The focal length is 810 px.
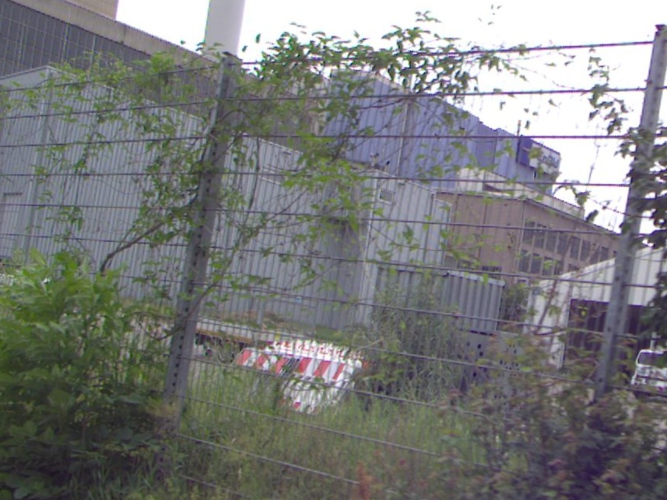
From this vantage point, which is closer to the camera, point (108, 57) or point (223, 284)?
point (223, 284)

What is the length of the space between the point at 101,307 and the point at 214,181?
87 cm

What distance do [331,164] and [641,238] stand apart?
169 cm

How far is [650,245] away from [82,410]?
308cm

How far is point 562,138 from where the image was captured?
326 cm

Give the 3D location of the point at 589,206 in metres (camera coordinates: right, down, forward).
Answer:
(1.07, -0.19, 3.31)

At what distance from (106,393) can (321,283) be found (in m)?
1.91

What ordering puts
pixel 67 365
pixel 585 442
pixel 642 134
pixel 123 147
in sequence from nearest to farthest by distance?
1. pixel 585 442
2. pixel 642 134
3. pixel 67 365
4. pixel 123 147

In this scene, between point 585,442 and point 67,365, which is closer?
point 585,442

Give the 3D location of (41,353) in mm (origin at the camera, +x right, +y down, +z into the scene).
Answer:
(-1364, 491, 4266)

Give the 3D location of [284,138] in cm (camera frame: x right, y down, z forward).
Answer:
(-22, -54, 435)

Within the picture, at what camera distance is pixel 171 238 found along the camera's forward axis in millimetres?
4790

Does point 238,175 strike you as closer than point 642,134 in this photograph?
No

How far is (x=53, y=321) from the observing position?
4477 mm

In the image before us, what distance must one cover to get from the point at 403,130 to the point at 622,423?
177 cm

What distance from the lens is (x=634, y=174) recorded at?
3.23 metres

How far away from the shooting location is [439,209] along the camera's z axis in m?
3.76

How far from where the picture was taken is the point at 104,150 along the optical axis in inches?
221

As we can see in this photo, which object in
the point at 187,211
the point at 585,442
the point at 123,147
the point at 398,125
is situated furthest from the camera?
the point at 123,147

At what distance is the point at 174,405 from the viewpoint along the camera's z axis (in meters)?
4.61

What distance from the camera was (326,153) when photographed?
4.10 metres

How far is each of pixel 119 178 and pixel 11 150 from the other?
1340mm

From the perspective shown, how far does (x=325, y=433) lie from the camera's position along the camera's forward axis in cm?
426
